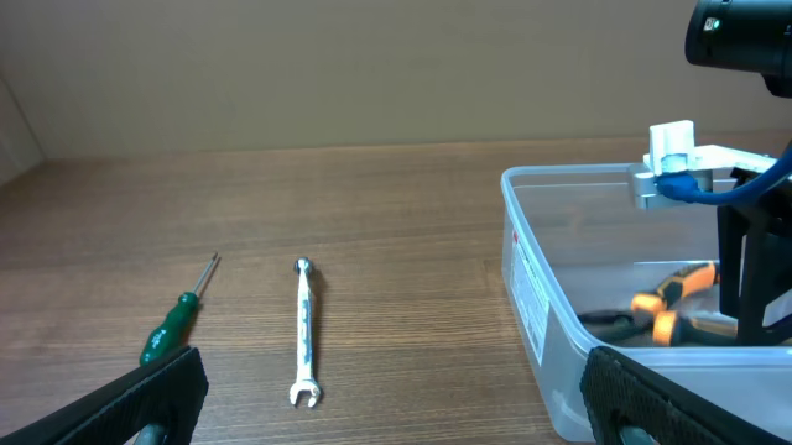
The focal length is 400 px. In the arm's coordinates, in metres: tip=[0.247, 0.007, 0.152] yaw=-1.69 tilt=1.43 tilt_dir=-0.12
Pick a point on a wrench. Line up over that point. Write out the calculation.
Wrench: pixel (306, 383)
Spot straight below the gripper: below the picture
Error right in the picture: about -0.066 m
Error up in the picture: about 0.103 m
Picture right, in the arm's axes = (cos(yaw), sin(yaw)) = (cos(-1.69), sin(-1.69)) = (-0.119, -0.993)
Picture up, in the arm's axes = (-sin(yaw), cos(yaw)) = (0.993, -0.119)
Move = error right * picture right + error up * picture up = -0.066 * (-0.119, -0.993) + 0.103 * (0.993, -0.119) = (0.110, 0.053) m
Target = tip + move = (0.247, 0.007) + (0.110, 0.053) = (0.357, 0.060) m
Length of the move = sqrt(0.110^2 + 0.053^2) = 0.122 m
Lined up before moving (within 0.02 m)? 0.122 >= 0.02, so no
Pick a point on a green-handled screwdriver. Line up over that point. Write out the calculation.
Green-handled screwdriver: pixel (166, 335)
Spot straight below the gripper: below the picture
Error right in the picture: about -0.177 m
Error up in the picture: about 0.140 m
Picture right, in the arm's axes = (cos(yaw), sin(yaw)) = (cos(-1.69), sin(-1.69)) = (-0.119, -0.993)
Picture up, in the arm's axes = (-sin(yaw), cos(yaw)) = (0.993, -0.119)
Move = error right * picture right + error up * picture up = -0.177 * (-0.119, -0.993) + 0.140 * (0.993, -0.119) = (0.160, 0.159) m
Target = tip + move = (0.247, 0.007) + (0.160, 0.159) = (0.407, 0.166) m
Length of the move = sqrt(0.160^2 + 0.159^2) = 0.226 m
Lined up before moving (within 0.02 m)? 0.226 >= 0.02, so no
